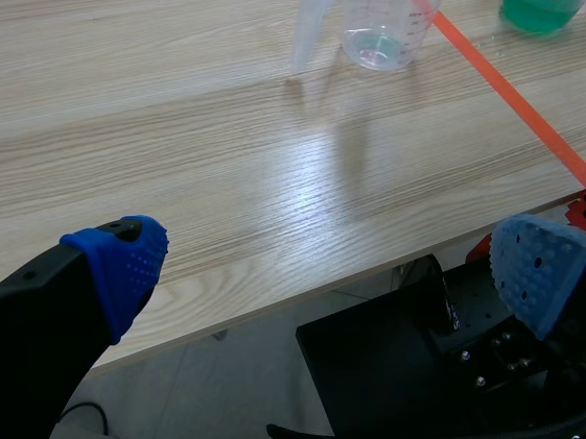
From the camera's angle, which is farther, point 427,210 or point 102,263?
point 427,210

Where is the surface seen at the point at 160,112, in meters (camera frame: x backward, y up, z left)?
(-0.344, 0.090, 0.111)

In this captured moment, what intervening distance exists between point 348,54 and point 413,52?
6.0cm

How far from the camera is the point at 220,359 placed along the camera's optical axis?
90.2 centimetres

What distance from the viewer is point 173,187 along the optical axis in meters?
0.305

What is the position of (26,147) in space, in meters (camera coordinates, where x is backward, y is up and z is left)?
(-0.316, 0.056, 0.206)

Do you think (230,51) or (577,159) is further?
(230,51)

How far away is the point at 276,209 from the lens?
300mm

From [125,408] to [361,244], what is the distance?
77.2 cm

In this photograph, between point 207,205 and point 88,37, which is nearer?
point 207,205

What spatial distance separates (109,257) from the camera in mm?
89

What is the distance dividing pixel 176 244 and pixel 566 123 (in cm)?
35.4

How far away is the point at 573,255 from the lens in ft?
0.272

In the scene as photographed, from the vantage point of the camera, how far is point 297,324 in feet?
3.116

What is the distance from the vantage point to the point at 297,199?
30.6 centimetres

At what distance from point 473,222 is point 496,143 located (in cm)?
8.9

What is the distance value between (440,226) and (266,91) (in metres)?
0.189

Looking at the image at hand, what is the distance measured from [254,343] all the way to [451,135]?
70.9 cm

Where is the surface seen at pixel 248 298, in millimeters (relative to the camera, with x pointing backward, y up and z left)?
(-263, -51, 29)

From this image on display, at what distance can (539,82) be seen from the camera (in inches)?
15.44

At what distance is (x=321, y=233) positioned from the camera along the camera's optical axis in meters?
0.292

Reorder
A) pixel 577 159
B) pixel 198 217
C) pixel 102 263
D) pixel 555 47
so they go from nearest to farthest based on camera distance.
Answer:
pixel 102 263
pixel 198 217
pixel 577 159
pixel 555 47

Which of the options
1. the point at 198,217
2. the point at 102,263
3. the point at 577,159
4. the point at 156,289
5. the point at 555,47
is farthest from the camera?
the point at 555,47
